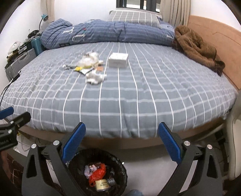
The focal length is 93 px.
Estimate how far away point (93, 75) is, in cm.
25.3
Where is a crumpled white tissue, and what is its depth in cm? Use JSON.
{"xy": [94, 78], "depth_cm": 25.6}
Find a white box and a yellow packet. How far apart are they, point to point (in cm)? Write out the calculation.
White box: at (118, 60), depth ≈ 33.1 cm
Yellow packet: at (78, 68), depth ≈ 33.2 cm
Difference across the image ≈ 16.5 cm
Depth difference = 33.2 - 33.1 = 0.1 cm
Distance = sqrt(difference across the image^2 + depth difference^2) = sqrt(16.5^2 + 0.1^2) = 16.5 cm
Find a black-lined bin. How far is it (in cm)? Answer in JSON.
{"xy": [97, 175], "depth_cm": 35.7}
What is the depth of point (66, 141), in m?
0.07
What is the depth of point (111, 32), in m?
0.71
